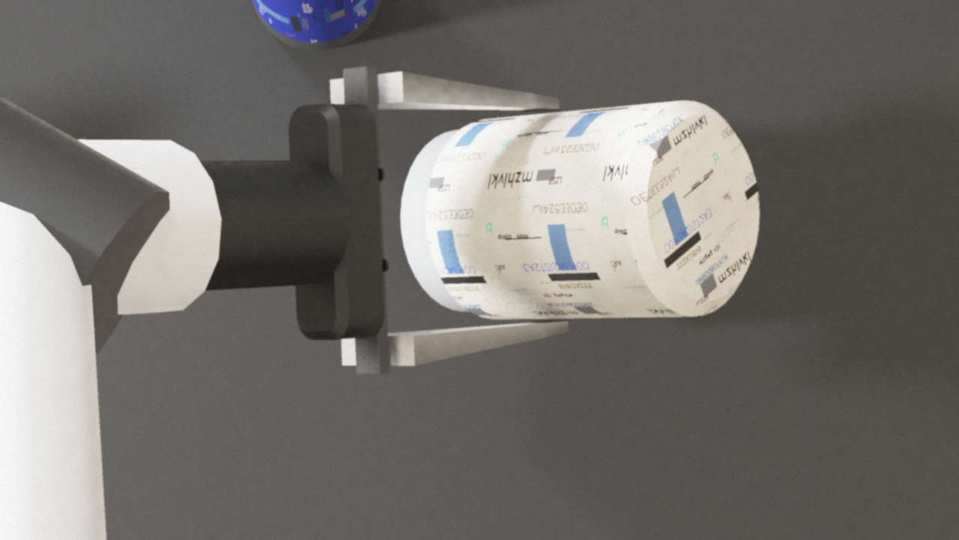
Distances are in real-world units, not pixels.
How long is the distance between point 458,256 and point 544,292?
4.1cm

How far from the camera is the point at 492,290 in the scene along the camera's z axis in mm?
945

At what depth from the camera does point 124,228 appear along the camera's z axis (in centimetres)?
70.9

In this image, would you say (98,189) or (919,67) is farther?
(919,67)

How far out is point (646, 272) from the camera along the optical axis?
88.7 cm

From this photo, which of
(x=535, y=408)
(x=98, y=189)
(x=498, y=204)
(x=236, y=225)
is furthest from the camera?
(x=535, y=408)

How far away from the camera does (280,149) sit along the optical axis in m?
1.082

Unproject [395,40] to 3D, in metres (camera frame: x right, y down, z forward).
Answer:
(-0.040, -0.110, 1.091)

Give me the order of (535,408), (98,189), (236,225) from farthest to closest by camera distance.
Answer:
1. (535,408)
2. (236,225)
3. (98,189)

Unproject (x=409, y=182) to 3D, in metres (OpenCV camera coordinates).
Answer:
(-0.030, -0.037, 0.968)

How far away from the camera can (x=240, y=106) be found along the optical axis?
108.5cm

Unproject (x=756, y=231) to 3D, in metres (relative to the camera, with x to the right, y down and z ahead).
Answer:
(0.113, -0.016, 0.934)

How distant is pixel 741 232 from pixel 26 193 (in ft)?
1.090

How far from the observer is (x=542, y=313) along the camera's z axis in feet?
3.114

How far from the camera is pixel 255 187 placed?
79.5 cm

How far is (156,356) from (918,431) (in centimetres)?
35.7

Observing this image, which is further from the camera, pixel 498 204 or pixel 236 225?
pixel 498 204

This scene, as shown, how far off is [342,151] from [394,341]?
77 mm

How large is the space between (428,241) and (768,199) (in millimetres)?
199

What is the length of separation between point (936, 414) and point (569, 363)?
0.173 m

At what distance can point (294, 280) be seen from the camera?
32.32 inches

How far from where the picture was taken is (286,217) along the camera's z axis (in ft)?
2.627
